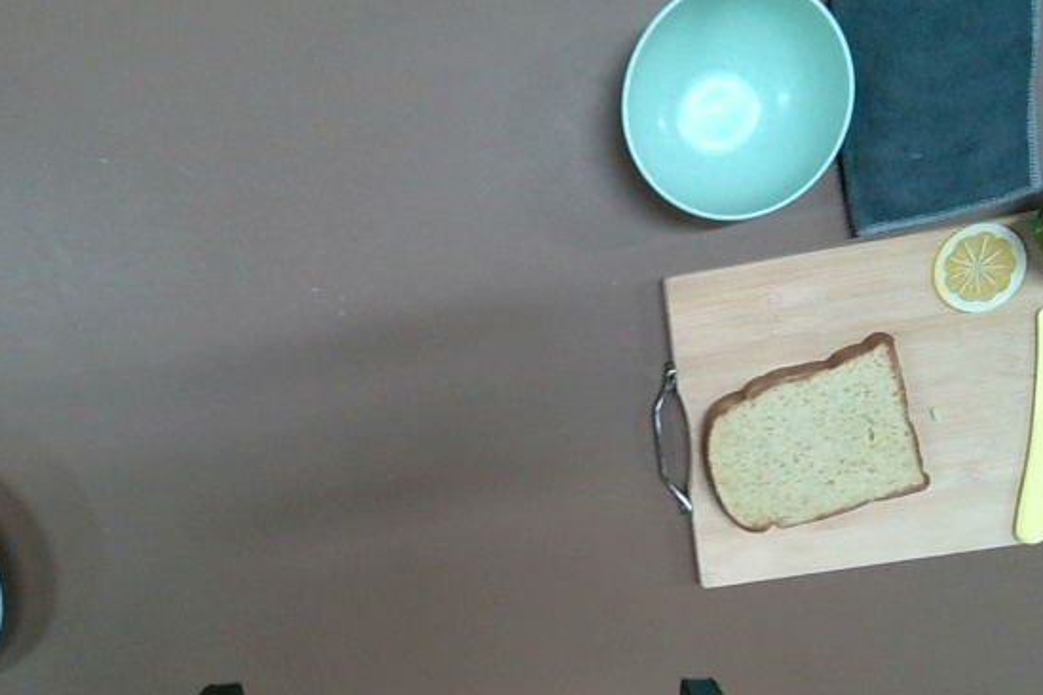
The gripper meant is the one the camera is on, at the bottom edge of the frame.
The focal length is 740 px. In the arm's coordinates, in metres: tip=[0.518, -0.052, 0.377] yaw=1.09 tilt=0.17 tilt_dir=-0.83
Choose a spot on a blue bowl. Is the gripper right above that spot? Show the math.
Blue bowl: at (739, 88)
Going straight down, the gripper lands at: (524, 364)
Offset right in the picture ≈ 0.138 m
Offset up in the picture ≈ 0.178 m
Picture right, in the arm's axes = (cos(yaw), sin(yaw)) = (cos(1.09), sin(1.09)) = (0.462, 0.887)
Picture up, in the arm's axes = (-sin(yaw), cos(yaw)) = (-0.887, 0.462)
Move = offset right · picture right + offset up · picture up = 0.138 · (0.462, 0.887) + 0.178 · (-0.887, 0.462) = (-0.094, 0.205) m
New position = tip + move = (0.518, -0.052) + (-0.094, 0.205) = (0.424, 0.153) m
Length of the move = √((-0.094)² + 0.205²) = 0.226 m
Lined up (within 0.02 m)? 0.226 ≥ 0.02, so no
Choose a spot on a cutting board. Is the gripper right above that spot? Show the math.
Cutting board: at (747, 321)
Going straight down, the gripper lands at: (524, 364)
Offset right in the picture ≈ 0.153 m
Offset up in the picture ≈ 0.030 m
Picture right, in the arm's axes = (cos(yaw), sin(yaw)) = (cos(1.09), sin(1.09)) = (0.462, 0.887)
Picture up, in the arm's axes = (-sin(yaw), cos(yaw)) = (-0.887, 0.462)
Move = offset right · picture right + offset up · picture up = 0.153 · (0.462, 0.887) + 0.030 · (-0.887, 0.462) = (0.044, 0.150) m
New position = tip + move = (0.518, -0.052) + (0.044, 0.150) = (0.562, 0.098) m
Length of the move = √(0.044² + 0.150²) = 0.156 m
Lined up (within 0.02 m)? 0.156 ≥ 0.02, so no
